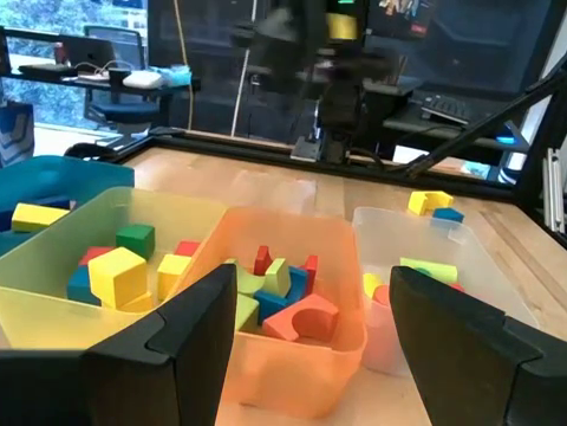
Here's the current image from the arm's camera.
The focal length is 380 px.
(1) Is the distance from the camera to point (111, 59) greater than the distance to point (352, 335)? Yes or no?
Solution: yes
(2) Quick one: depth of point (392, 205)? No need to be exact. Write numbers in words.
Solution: six hundred forty-four millimetres
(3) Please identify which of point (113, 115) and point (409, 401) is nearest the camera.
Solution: point (409, 401)
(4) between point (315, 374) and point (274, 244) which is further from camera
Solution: point (274, 244)
